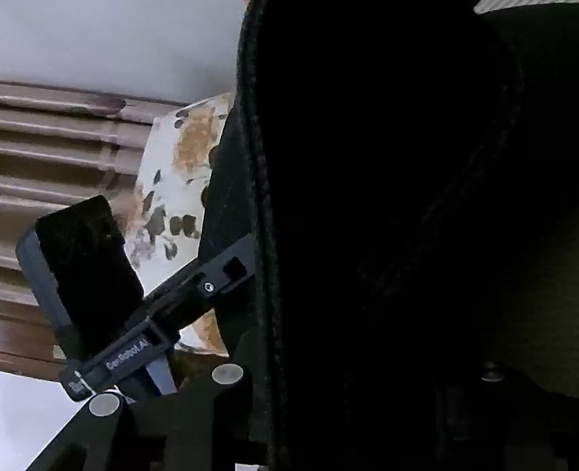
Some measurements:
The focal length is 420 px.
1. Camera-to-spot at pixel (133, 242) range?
108.7 cm
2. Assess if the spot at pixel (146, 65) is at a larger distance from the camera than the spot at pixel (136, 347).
yes
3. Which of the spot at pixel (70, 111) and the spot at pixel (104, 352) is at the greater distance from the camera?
the spot at pixel (70, 111)
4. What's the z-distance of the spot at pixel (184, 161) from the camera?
99.8 cm
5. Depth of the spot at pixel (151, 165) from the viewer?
110.2 cm
